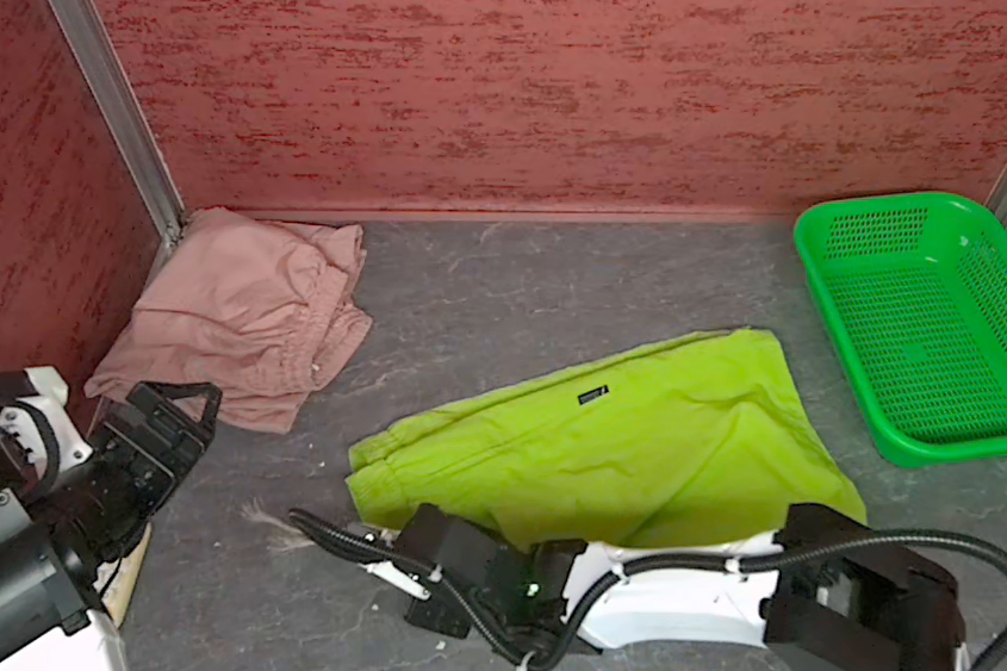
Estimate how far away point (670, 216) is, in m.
1.291
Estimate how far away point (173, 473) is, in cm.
58.8
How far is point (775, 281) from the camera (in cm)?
117.7
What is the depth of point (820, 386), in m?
1.059
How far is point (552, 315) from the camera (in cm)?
113.0
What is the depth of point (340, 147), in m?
1.175
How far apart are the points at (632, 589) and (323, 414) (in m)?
0.553
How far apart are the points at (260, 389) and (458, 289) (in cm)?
28.5
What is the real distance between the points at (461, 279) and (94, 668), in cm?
77.4
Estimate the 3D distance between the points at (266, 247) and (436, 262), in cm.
22.4
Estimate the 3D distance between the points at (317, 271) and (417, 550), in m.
0.522
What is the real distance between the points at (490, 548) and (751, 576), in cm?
23.5
